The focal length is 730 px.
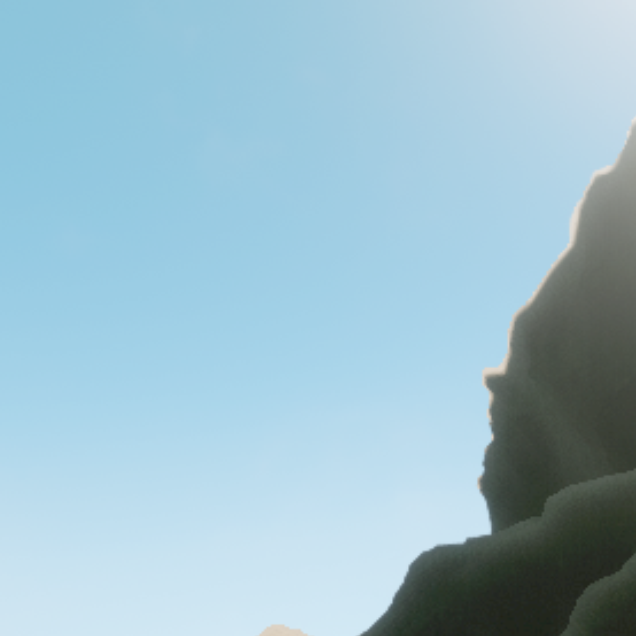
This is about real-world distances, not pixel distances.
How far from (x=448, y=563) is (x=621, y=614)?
436 inches

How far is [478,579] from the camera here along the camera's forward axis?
2365cm

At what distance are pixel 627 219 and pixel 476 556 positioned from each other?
23597 millimetres

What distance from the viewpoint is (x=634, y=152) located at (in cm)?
4093

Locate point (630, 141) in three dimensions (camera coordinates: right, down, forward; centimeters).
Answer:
(1817, -1041, 4135)

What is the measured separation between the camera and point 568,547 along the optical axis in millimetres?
23448

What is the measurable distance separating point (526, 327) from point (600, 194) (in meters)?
9.21

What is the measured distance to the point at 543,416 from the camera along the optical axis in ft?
162

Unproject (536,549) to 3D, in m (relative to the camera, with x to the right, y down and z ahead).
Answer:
(6.97, 7.24, 24.03)

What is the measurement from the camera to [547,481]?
158ft

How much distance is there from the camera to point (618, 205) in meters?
40.5

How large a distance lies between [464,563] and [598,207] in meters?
24.2

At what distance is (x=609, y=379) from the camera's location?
3770cm

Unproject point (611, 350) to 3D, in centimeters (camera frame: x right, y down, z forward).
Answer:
(1521, 149, 3783)

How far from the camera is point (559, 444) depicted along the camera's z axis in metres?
48.4

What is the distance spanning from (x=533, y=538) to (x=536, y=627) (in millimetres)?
3083

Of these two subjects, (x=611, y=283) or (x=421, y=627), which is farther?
(x=611, y=283)

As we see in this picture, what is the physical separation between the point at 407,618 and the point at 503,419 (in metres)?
29.6

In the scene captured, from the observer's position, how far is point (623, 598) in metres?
15.8
